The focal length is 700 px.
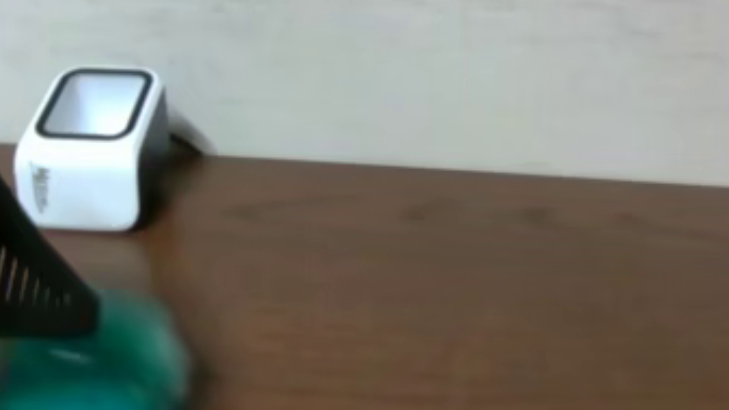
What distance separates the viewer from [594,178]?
0.605m

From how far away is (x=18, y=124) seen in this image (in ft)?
2.065

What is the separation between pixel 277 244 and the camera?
0.489 metres

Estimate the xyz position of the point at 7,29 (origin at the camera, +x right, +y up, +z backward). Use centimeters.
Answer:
(-30.1, 14.8, -59.4)

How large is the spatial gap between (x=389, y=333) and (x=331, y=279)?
2.66 inches

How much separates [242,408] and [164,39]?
357 millimetres

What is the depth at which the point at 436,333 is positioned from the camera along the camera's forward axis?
0.400 meters

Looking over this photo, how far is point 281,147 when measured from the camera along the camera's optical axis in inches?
24.36

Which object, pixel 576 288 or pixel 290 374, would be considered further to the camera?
pixel 576 288

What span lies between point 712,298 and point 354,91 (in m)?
0.312

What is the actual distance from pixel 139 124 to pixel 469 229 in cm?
24.8

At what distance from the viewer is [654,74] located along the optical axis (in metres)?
0.565

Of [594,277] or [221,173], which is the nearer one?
[594,277]

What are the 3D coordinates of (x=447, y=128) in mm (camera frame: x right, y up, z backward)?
(69, 63, -597)

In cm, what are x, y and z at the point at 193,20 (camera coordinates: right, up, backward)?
(-14.0, 14.9, -57.8)

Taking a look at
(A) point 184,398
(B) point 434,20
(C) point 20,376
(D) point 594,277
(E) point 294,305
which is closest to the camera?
(C) point 20,376

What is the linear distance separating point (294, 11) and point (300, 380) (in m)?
0.322

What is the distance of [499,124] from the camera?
0.592m

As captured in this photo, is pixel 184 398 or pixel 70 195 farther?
pixel 70 195

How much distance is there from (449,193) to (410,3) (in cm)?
15.1

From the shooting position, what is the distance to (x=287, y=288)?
438mm

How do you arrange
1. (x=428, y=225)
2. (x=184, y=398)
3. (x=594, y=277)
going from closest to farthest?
(x=184, y=398), (x=594, y=277), (x=428, y=225)

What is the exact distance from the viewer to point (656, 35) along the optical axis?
552 millimetres
